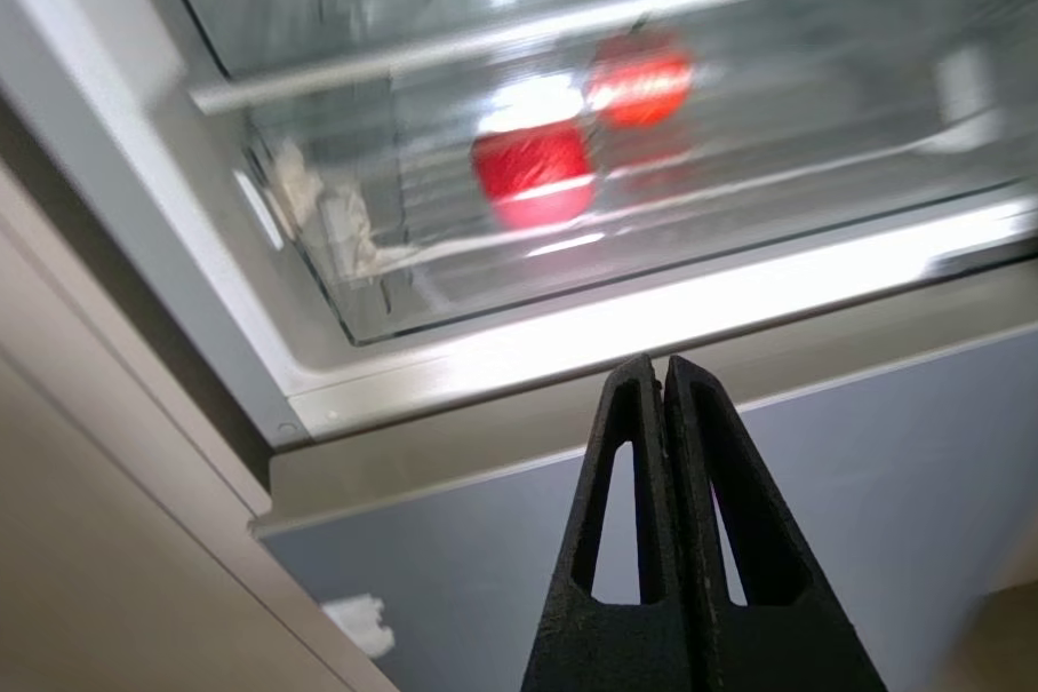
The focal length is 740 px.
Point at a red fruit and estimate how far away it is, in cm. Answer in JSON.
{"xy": [542, 157], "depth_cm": 45.6}
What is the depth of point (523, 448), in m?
0.478
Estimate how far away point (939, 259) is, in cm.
53.3
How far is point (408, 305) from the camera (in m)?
0.489
